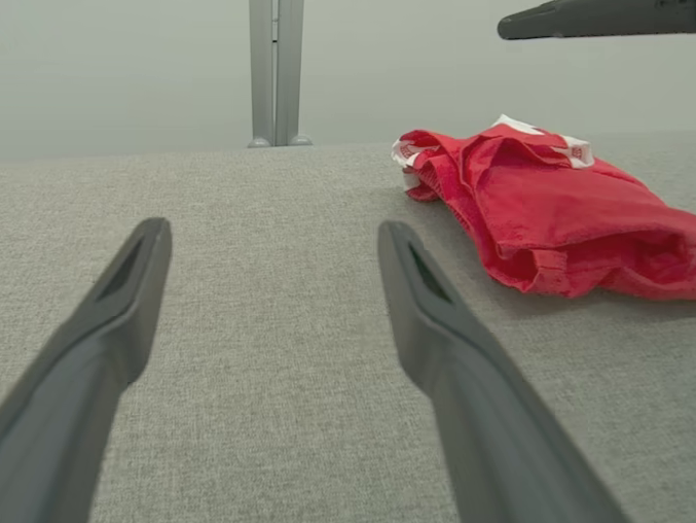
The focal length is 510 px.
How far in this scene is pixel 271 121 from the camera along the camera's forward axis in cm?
76.7

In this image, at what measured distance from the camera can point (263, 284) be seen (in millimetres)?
287

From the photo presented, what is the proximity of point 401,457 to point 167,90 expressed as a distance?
2.109 ft

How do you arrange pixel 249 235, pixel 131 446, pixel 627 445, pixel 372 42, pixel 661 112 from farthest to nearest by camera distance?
pixel 661 112, pixel 372 42, pixel 249 235, pixel 627 445, pixel 131 446

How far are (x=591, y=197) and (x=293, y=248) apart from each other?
168 mm

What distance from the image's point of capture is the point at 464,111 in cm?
84.7

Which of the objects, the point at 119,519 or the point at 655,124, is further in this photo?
the point at 655,124

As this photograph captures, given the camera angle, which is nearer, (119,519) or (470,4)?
(119,519)

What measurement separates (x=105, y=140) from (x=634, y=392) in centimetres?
71.6

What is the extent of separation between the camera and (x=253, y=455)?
21.1 centimetres

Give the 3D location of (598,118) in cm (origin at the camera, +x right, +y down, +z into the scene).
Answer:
(43.2, -25.1, 92.8)

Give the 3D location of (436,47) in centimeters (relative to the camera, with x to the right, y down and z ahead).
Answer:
(13.5, -32.6, 76.6)

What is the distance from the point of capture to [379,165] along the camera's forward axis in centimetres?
42.8

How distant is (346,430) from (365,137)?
2.181 ft

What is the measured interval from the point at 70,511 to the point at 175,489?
5.98 inches

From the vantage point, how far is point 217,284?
0.930 ft

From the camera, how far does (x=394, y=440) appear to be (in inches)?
8.85

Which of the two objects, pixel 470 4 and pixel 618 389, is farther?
pixel 470 4

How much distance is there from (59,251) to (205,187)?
121mm

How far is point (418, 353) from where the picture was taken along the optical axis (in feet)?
0.300

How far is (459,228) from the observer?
353 mm

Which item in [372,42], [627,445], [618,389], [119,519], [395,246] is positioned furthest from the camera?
[372,42]

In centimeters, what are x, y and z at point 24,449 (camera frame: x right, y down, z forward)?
(-3.8, 2.3, 5.5)
